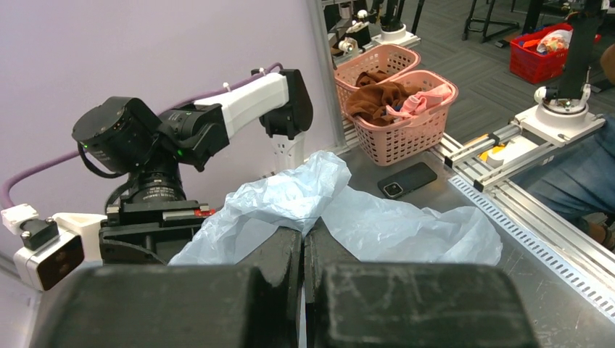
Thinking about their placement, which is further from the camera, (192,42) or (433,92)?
(433,92)

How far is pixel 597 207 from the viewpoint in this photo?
0.863 meters

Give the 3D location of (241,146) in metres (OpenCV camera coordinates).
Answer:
(-0.198, -0.088, 0.940)

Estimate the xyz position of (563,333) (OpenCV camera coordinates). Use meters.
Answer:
(0.474, 0.292, 0.575)

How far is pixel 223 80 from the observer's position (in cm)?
80.0

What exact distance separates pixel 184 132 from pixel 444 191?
0.712m

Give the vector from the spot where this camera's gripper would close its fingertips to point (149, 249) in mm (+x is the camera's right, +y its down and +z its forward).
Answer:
(-137, 46, 124)

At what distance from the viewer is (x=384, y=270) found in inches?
1.33

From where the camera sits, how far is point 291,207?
0.119m

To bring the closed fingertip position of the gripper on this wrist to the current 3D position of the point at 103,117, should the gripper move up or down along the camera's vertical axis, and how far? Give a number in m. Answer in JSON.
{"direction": "up", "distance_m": 0.076}

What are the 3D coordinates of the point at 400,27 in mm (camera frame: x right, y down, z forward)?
(415, -661, 1383)

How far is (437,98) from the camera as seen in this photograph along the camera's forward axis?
2.647 ft

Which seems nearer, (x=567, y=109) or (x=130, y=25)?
(x=130, y=25)

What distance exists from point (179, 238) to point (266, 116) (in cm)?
35.3

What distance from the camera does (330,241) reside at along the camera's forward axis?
10.0cm

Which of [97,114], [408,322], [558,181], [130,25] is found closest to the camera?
[408,322]

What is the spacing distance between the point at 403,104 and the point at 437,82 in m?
0.123

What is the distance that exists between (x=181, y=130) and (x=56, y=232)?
16.4cm

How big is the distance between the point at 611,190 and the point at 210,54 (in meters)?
1.104

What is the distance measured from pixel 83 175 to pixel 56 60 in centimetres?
29.3

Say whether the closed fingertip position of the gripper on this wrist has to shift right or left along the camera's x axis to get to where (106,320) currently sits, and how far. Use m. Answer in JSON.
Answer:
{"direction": "left", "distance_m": 0.017}

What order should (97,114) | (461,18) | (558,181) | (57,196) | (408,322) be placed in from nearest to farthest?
(408,322)
(97,114)
(57,196)
(558,181)
(461,18)

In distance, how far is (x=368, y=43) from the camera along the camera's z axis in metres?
1.396

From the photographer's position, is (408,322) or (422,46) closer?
(408,322)

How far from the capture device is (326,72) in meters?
0.881

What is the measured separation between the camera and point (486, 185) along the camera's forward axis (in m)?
0.815

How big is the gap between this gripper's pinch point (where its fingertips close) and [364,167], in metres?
0.849
